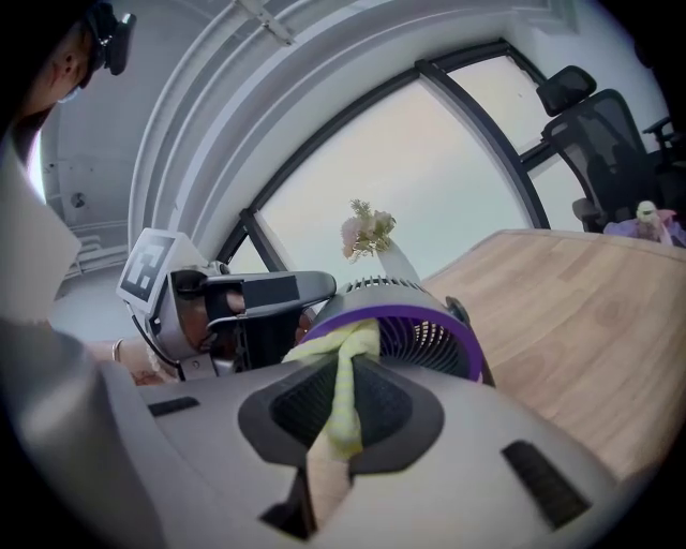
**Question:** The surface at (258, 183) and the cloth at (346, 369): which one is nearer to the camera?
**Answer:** cloth at (346, 369)

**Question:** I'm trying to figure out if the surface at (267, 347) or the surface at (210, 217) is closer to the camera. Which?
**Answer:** surface at (267, 347)

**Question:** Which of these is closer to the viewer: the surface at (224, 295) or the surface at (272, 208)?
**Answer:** surface at (224, 295)

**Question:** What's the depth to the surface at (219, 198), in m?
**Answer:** 0.915

